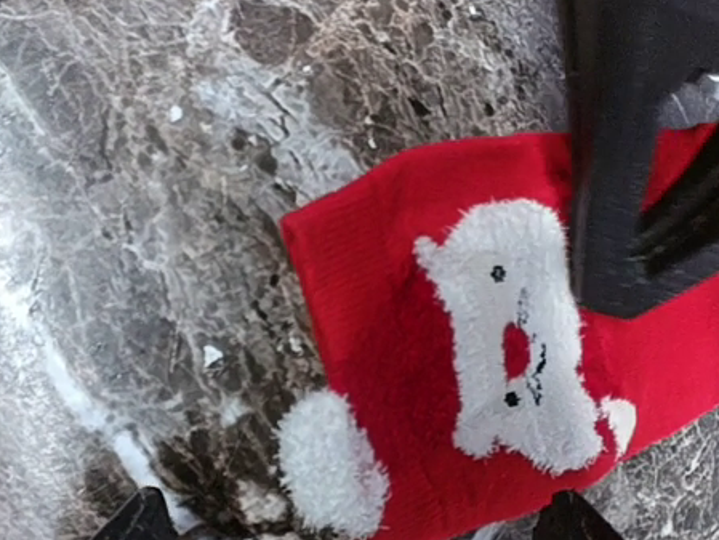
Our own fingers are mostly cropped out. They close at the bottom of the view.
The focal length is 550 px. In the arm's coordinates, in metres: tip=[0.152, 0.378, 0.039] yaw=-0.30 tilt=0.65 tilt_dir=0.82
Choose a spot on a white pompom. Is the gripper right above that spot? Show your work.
White pompom: at (330, 465)
Going straight down, the gripper lands at: (325, 487)
Error right in the picture ≈ 0.002 m
Error up in the picture ≈ 0.005 m
Picture right, in the arm's axes = (cos(yaw), sin(yaw)) = (cos(-0.30), sin(-0.30)) = (0.955, -0.296)
Picture up, in the arm's axes = (-sin(yaw), cos(yaw)) = (0.296, 0.955)
Move = error right * picture right + error up * picture up = 0.002 * (0.955, -0.296) + 0.005 * (0.296, 0.955) = (0.003, 0.004) m
New position = tip + move = (0.152, 0.378) + (0.003, 0.004) = (0.155, 0.382) m
Length of the move = sqrt(0.003^2 + 0.004^2) = 0.005 m
Lined up (within 0.02 m)? 0.005 < 0.02, so yes
